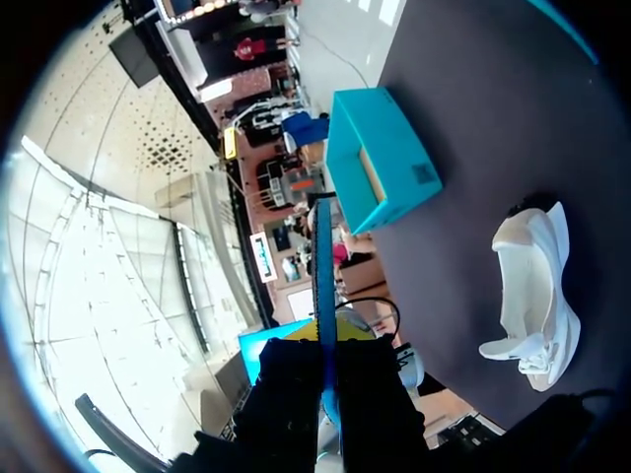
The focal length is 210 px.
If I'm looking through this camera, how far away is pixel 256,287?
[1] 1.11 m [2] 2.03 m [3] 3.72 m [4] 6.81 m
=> [4] 6.81 m
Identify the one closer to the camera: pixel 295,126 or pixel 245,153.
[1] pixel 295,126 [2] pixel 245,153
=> [1] pixel 295,126
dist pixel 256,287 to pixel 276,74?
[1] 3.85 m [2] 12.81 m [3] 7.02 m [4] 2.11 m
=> [3] 7.02 m
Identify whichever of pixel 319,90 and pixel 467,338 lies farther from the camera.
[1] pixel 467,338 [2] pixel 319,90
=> [2] pixel 319,90
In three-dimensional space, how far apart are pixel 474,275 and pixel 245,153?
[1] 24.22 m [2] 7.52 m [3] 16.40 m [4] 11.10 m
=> [2] 7.52 m
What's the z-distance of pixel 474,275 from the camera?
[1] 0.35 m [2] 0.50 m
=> [1] 0.35 m
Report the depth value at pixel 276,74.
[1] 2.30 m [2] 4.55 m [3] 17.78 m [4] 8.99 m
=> [2] 4.55 m
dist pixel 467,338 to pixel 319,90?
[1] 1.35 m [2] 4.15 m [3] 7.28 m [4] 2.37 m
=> [2] 4.15 m
